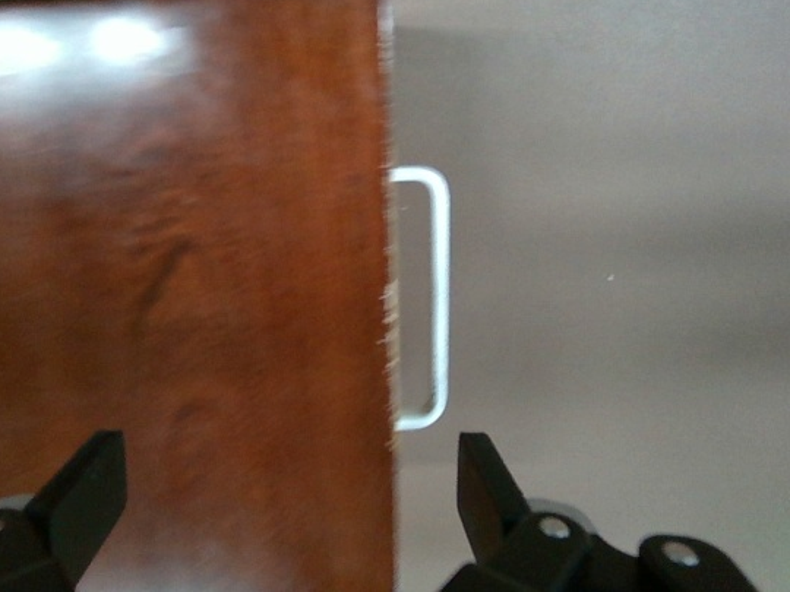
**Question:** How far does the hand need to go straight ahead to be even with the handle at x=441, y=301? Give it in millimeters.
**Answer:** 341 mm

**Question:** What's the left-right separation from the fingertips to the handle at x=441, y=301? Give it in millimeters.
**Answer:** 112 mm to the right

